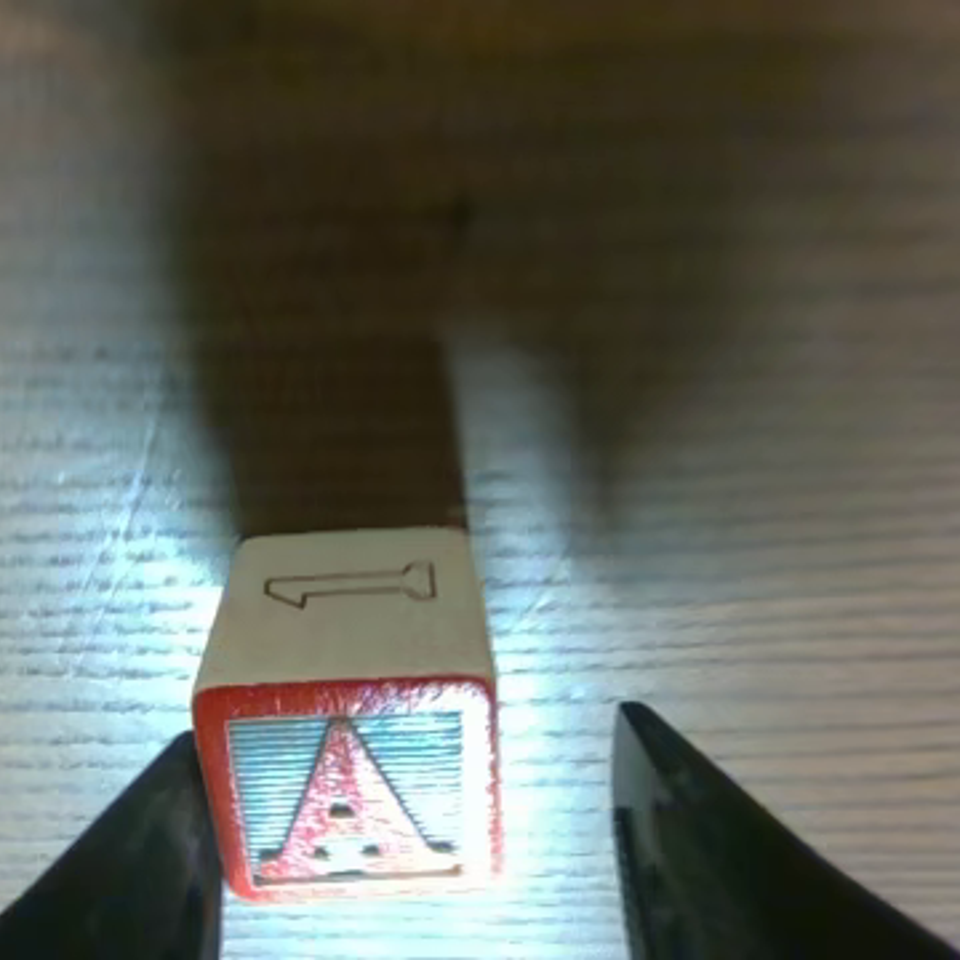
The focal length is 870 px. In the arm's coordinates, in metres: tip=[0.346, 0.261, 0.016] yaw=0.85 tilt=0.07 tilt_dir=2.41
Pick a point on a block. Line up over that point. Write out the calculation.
Block: at (342, 692)
Spot straight below the gripper: (389, 793)
Error right in the picture ≈ -0.005 m
Error up in the picture ≈ 0.017 m
Picture right, in the arm's axes = (cos(yaw), sin(yaw)) = (cos(0.85), sin(0.85)) = (0.660, 0.751)
Picture up, in the arm's axes = (-sin(yaw), cos(yaw)) = (-0.751, 0.660)
Move = error right · picture right + error up · picture up = -0.005 · (0.660, 0.751) + 0.017 · (-0.751, 0.660) = (-0.016, 0.007) m
New position = tip + move = (0.346, 0.261) + (-0.016, 0.007) = (0.330, 0.268) m
Length of the move = √((-0.016)² + 0.007²) = 0.017 m
Lined up before moving (within 0.02 m)? 0.017 < 0.02, so yes
